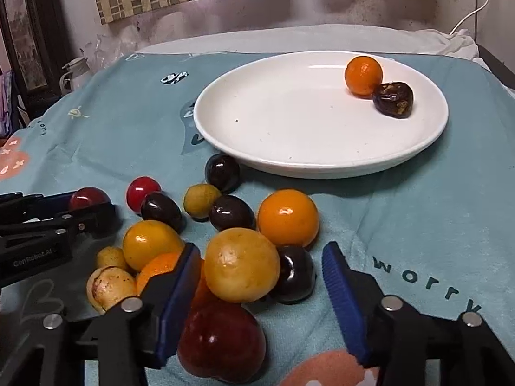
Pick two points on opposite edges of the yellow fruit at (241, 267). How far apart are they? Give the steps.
True span ≈ 3.6 cm
Endpoints: (235, 303), (249, 228)
Span in pixels = √((249 − 235)² + (303 − 228)²) = 76 px
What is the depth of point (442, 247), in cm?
15.0
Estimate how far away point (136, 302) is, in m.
0.07
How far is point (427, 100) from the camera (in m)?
0.25
